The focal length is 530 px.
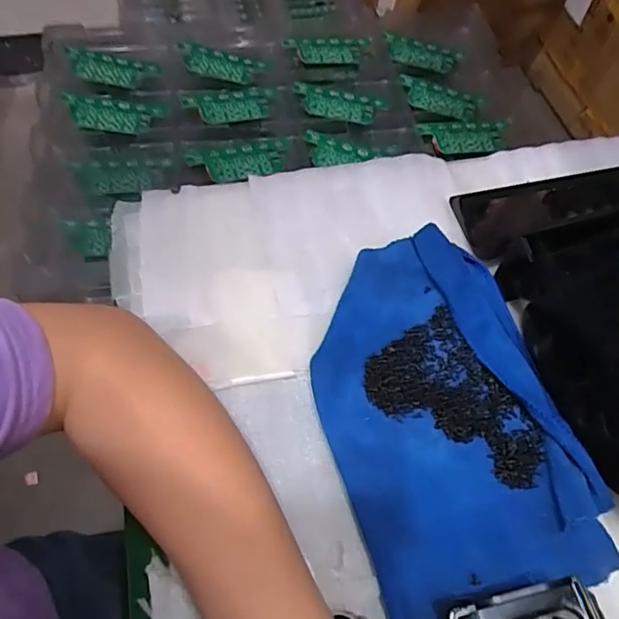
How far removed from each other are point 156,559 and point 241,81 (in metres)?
0.656

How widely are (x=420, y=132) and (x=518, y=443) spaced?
50.3 centimetres

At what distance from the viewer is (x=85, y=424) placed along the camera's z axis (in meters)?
0.274

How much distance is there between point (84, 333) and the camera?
302 millimetres

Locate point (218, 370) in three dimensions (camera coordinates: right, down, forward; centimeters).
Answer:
(-6.0, 4.0, 35.1)

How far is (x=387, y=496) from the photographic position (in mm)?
320

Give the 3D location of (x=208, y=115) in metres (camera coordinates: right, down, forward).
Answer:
(-0.136, -0.261, 0.713)

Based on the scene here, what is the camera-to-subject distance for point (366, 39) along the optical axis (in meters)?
0.806

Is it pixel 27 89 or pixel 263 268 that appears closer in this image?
pixel 263 268

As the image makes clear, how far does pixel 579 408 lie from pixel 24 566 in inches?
17.57

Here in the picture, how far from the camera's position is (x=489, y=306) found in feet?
1.239

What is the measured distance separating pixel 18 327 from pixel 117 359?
0.052 m

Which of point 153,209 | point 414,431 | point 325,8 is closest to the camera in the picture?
point 414,431

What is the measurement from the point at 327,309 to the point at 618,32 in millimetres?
1423

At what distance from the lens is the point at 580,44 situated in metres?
1.469

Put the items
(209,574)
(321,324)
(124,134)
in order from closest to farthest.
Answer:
(209,574) < (321,324) < (124,134)

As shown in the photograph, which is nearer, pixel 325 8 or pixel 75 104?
pixel 75 104

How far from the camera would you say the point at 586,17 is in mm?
1443

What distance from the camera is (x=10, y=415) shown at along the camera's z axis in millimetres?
255

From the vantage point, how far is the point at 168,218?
40.9 cm

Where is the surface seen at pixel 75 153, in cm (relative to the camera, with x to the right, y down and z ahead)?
(-29.4, -19.6, 66.9)

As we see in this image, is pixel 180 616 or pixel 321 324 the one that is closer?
pixel 180 616

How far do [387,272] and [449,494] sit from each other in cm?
15.5
